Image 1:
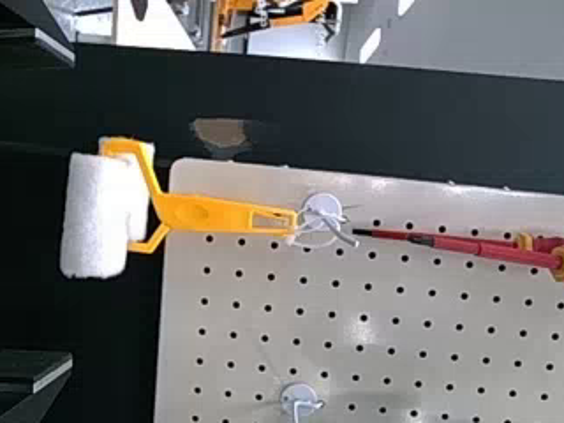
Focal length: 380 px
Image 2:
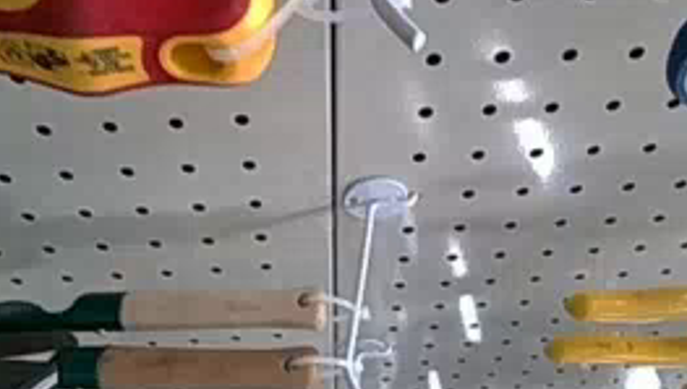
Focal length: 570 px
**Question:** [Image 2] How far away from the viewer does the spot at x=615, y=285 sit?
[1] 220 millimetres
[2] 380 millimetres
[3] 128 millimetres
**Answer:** 2

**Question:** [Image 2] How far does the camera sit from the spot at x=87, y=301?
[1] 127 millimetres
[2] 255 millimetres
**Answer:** 2

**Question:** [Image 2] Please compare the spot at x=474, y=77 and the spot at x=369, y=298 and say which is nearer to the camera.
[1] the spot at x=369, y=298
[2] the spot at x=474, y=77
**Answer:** 2

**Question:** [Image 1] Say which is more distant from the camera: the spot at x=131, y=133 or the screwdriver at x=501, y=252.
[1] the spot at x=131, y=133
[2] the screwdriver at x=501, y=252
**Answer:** 1

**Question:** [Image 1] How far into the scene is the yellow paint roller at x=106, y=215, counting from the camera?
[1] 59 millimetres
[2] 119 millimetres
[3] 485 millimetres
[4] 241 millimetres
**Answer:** 4

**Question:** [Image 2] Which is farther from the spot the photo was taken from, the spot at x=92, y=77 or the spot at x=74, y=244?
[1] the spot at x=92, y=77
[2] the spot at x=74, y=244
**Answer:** 2

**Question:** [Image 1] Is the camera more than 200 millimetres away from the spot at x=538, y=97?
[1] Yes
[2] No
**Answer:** 1

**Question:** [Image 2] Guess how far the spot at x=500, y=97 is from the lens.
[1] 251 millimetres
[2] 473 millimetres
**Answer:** 1

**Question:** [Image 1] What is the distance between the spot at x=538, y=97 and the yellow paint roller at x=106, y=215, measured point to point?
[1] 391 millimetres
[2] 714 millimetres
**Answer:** 1

